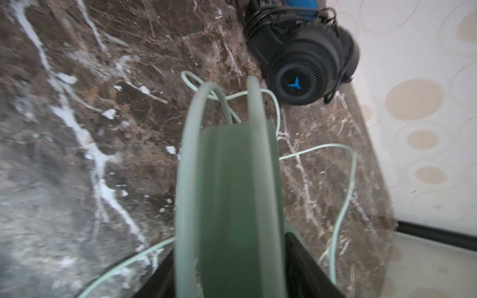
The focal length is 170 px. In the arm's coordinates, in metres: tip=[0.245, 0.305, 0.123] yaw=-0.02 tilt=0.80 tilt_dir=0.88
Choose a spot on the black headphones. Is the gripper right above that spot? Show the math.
Black headphones: at (305, 51)
Going straight down, the gripper lands at: (182, 206)
Offset right in the picture ≈ 0.117 m
Offset up in the picture ≈ 0.170 m
Picture right, in the arm's axes = (cos(yaw), sin(yaw)) = (cos(-0.02), sin(-0.02)) = (1.000, -0.020)
Picture up, in the arm's axes = (-sin(yaw), cos(yaw)) = (0.020, 1.000)
Move = offset right × picture right + offset up × picture up = 0.117 × (1.000, -0.020) + 0.170 × (0.020, 1.000) = (0.120, 0.168) m
Goal = tip + move = (0.245, 0.305) + (0.120, 0.168) = (0.365, 0.473) m
Length of the move = √(0.120² + 0.168²) = 0.206 m
Lined up (within 0.02 m)? 0.206 ≥ 0.02, so no
